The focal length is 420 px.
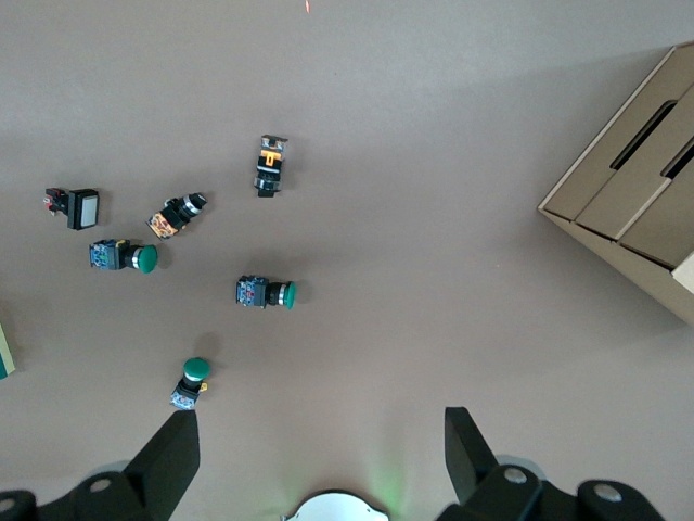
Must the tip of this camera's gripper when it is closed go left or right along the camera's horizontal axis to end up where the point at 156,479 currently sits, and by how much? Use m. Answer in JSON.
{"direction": "left", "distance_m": 0.044}

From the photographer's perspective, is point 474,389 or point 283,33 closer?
point 283,33

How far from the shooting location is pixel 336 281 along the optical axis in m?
0.599

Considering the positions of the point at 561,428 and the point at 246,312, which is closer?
the point at 246,312

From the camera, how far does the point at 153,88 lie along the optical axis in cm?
51.4

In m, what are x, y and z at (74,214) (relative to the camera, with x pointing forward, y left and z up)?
(0.532, 0.352, 0.061)

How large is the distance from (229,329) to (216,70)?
0.353 m

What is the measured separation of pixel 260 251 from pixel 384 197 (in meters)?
0.186

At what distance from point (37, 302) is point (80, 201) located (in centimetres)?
19.3

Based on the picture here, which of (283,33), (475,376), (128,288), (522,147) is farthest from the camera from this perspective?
(475,376)

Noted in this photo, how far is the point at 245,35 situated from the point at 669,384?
2.628 feet

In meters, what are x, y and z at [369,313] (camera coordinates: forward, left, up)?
(0.615, -0.029, -0.075)

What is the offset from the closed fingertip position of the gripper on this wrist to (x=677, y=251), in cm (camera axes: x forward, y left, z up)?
(17.5, -27.8, 6.9)

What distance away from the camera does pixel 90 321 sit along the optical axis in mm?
616

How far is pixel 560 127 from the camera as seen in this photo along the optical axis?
532mm

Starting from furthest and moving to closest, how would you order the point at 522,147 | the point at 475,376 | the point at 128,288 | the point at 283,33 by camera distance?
1. the point at 475,376
2. the point at 128,288
3. the point at 522,147
4. the point at 283,33

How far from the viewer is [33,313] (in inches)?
24.03

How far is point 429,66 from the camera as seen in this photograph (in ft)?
1.668

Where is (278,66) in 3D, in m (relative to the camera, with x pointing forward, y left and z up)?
(0.508, 0.087, 0.237)

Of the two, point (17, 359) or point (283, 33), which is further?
point (17, 359)

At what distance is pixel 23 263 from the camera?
585 mm

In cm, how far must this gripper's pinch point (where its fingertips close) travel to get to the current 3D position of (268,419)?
56.0

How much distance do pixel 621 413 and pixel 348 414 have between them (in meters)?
0.444

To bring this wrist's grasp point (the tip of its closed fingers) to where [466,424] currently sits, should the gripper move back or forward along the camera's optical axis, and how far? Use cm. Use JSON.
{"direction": "back", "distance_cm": 3.2}

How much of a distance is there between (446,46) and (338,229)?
10.32 inches

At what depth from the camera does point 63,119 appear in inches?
20.66

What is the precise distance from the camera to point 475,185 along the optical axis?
21.87 inches
